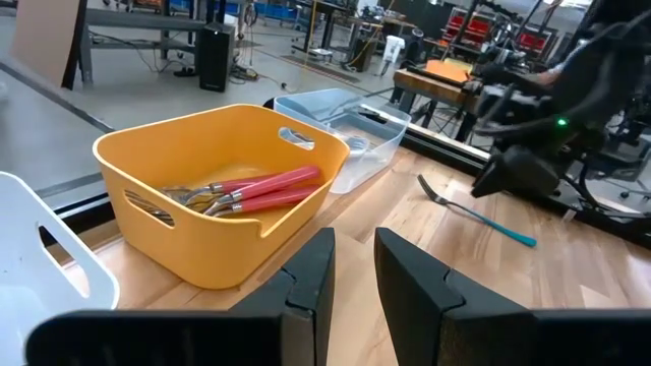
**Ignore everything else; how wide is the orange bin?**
20.5 centimeters

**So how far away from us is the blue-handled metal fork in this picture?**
42.6 centimeters

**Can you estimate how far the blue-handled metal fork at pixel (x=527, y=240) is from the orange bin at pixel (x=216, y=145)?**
40.4 centimeters

